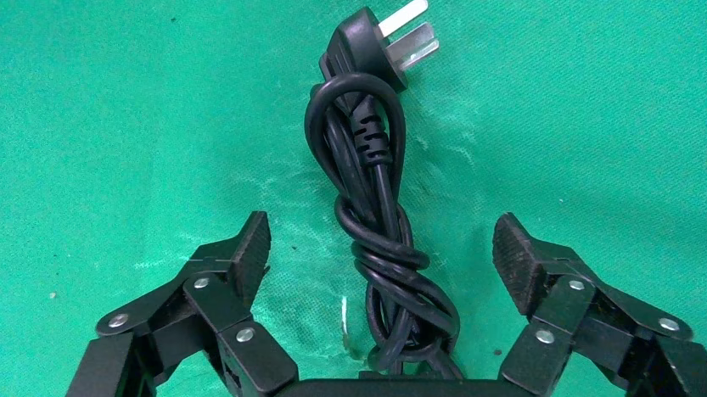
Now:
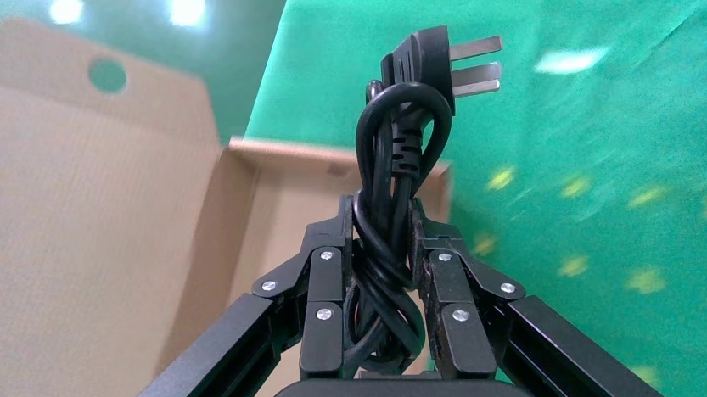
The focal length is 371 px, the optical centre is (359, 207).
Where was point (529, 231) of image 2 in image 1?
out of view
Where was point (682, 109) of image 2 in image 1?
out of view
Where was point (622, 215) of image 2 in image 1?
out of view
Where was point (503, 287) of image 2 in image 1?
on the gripper
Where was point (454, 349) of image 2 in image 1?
on the gripper
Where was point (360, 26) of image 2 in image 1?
out of view
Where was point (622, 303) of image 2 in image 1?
out of view
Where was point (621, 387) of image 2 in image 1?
on the gripper
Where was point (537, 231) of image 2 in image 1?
out of view
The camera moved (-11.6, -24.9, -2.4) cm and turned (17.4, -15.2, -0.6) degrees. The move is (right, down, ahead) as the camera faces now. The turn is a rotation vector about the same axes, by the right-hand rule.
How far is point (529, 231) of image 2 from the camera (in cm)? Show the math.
Same point in image 1: out of view, so can't triangulate
Estimated depth ≈ 24.2 cm
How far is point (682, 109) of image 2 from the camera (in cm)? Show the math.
Same point in image 1: out of view, so can't triangulate
Estimated depth ≈ 21.8 cm
